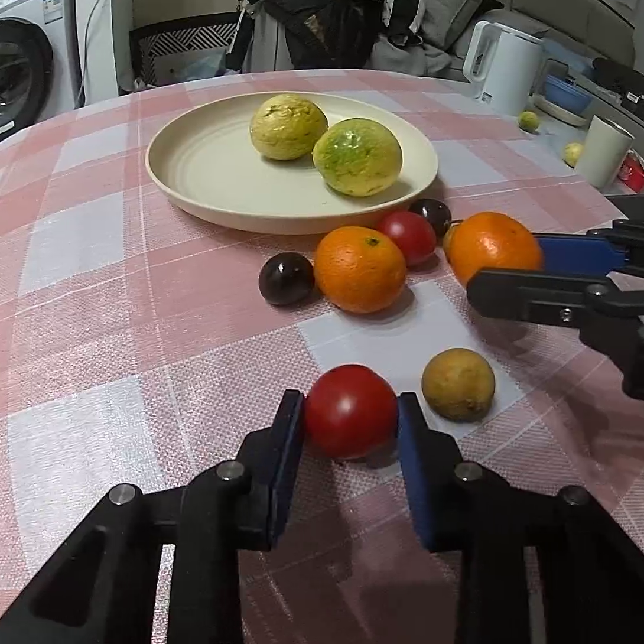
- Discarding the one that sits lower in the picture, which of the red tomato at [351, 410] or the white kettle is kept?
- The white kettle
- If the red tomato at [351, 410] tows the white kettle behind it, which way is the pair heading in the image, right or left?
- Left
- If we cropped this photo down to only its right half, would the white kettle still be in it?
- Yes
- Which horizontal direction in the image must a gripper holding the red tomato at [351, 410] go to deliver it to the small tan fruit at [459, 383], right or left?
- Right
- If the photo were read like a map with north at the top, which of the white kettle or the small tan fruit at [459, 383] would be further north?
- The white kettle
